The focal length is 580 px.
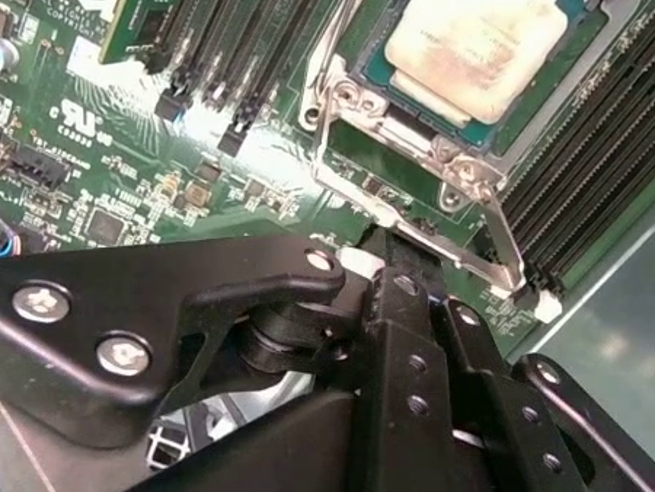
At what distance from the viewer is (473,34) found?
168mm

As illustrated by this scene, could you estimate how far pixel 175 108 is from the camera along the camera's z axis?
0.571 feet

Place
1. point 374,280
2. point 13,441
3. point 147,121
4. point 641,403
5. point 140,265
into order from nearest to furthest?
point 13,441, point 140,265, point 374,280, point 641,403, point 147,121

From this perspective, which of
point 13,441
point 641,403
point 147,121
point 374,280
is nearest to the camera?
point 13,441

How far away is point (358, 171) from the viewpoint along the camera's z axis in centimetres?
19.8

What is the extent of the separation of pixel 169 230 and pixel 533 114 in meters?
0.131

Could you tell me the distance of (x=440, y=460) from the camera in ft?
0.235

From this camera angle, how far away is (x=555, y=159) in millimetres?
192

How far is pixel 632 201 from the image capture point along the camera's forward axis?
7.82 inches

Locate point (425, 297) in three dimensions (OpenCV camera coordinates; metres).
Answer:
(0.021, 0.011, 0.124)

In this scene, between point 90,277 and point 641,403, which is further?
point 641,403

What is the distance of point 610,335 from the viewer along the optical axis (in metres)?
0.192

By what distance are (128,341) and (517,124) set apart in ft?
0.502

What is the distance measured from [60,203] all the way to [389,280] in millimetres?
138

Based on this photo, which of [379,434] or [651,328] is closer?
[379,434]

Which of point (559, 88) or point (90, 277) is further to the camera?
point (559, 88)

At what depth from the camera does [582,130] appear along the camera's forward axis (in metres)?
0.187

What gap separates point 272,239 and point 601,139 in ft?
0.429

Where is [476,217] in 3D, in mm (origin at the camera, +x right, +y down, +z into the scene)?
(54, -10, 205)

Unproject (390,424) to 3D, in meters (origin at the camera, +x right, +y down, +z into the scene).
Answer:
(0.008, 0.023, 0.074)

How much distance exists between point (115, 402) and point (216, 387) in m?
0.037

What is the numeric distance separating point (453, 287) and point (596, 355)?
0.185 feet

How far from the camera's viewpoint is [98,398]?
64mm
